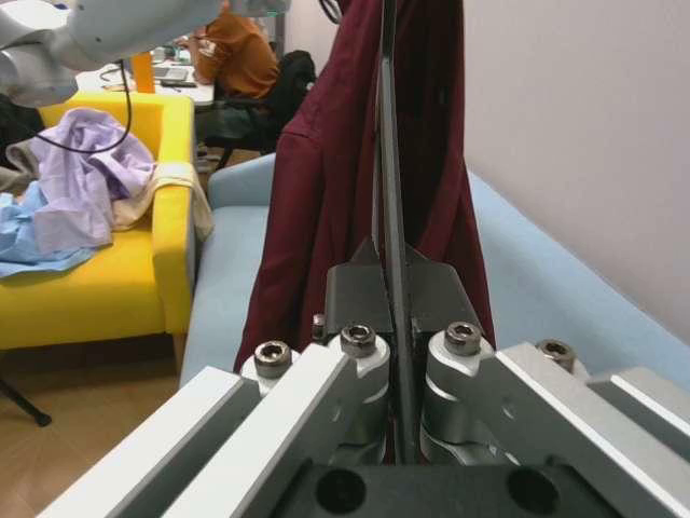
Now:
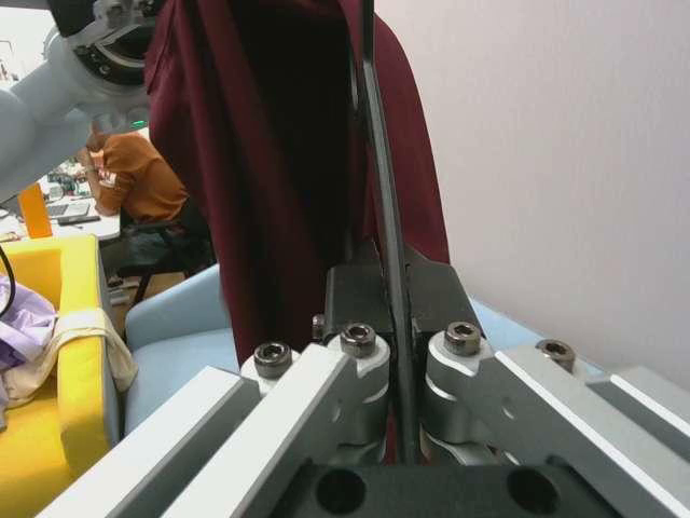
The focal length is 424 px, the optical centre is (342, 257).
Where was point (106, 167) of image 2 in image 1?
[207, 36]
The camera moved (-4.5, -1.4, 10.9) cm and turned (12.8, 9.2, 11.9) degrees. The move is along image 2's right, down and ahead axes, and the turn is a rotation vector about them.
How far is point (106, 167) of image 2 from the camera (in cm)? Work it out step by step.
Same point in image 1: (207, 36)
Lens distortion: small
With the camera's turn undone = (207, 36) rotated by (-12.8, -9.2, -11.9) degrees = (108, 172)
Disparity in y = 172 - 167 = 5 px, too small to triangulate
Depth by eye ≈ 158.1 cm
